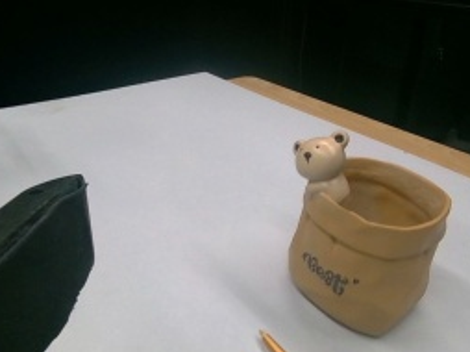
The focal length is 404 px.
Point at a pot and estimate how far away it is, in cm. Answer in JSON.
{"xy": [367, 249], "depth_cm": 20.2}
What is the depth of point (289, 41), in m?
1.480
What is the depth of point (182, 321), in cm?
23.6
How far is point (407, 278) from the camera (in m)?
0.209
